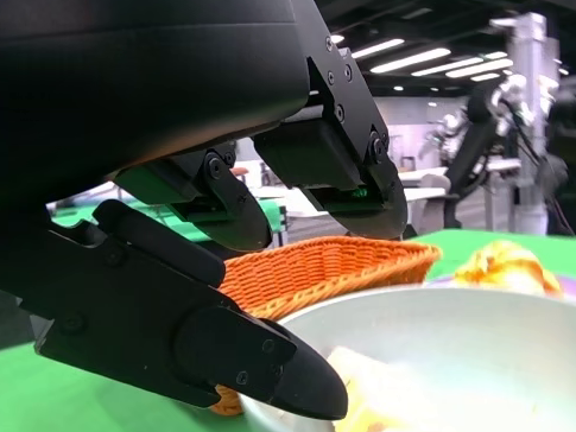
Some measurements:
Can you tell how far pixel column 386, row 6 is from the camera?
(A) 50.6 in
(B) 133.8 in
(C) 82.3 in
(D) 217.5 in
D
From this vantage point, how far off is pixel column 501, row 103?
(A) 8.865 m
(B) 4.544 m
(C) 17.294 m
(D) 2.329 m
D
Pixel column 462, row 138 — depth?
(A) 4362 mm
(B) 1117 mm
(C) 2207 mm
C
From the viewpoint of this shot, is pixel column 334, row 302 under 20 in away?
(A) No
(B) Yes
B
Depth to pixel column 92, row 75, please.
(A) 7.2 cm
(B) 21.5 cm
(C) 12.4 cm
A
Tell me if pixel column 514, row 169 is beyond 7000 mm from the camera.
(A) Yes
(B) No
B
